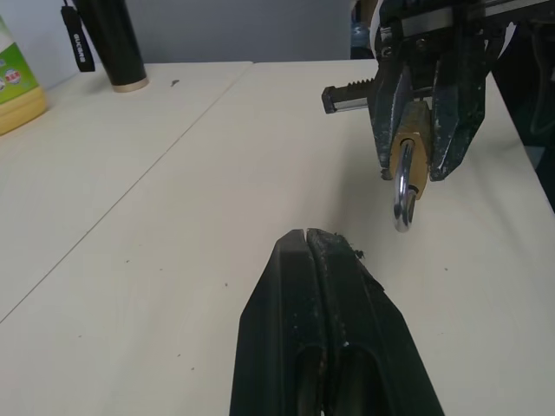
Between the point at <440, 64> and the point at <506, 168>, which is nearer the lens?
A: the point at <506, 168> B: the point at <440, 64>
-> B: the point at <440, 64>
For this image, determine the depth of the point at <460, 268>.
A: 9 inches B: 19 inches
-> A: 9 inches
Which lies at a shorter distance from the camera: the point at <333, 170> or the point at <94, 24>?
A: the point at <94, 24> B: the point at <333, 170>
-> B: the point at <333, 170>
